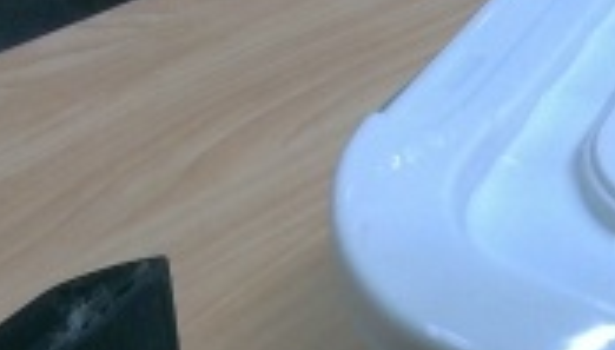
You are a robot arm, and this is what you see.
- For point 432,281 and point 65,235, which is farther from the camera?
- Point 65,235
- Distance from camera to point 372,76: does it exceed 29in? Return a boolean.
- False
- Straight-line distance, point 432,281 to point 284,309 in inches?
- 6.1in
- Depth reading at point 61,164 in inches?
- 14.0in
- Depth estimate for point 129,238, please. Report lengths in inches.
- 12.5in
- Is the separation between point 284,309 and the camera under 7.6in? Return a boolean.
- False
